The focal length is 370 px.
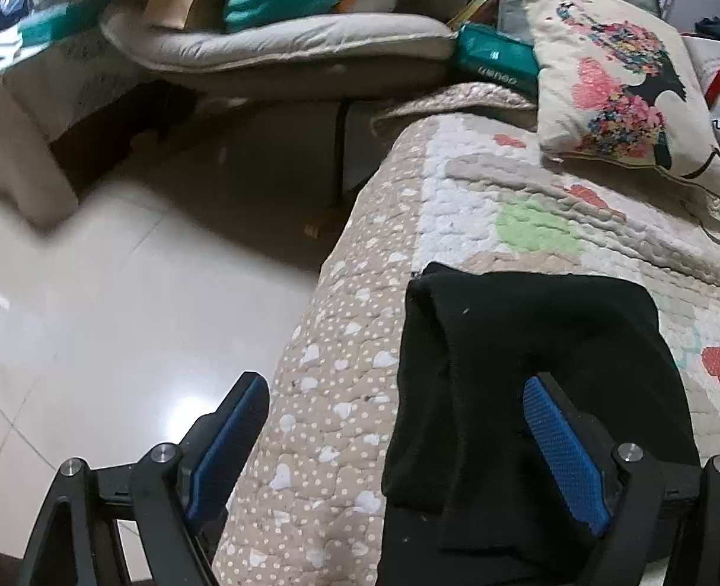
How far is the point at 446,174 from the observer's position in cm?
35.2

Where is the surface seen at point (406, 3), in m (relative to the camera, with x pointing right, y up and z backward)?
(0.082, 0.612, -0.590)

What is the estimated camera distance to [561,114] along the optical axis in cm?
35.2

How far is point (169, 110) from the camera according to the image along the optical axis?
882 mm

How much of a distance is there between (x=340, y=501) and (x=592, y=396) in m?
0.142

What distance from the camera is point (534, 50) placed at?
398 millimetres

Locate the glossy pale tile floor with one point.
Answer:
(72,303)

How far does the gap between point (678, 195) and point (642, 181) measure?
94 mm

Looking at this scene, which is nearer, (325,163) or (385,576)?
(385,576)

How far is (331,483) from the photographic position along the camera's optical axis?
7.20 inches

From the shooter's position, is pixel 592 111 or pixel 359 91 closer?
pixel 592 111

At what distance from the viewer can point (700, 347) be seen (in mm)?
250

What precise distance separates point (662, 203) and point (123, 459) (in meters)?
0.921

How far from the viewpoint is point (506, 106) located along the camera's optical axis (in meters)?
0.459

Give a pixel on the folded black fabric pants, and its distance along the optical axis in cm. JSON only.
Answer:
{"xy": [523, 351], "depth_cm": 15.2}

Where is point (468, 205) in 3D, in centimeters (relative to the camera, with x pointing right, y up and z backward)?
(10.0, 8.1, -32.1)

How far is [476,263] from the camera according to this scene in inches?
10.80

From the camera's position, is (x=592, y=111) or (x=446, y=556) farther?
(x=592, y=111)

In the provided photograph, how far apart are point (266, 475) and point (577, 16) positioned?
0.657 meters
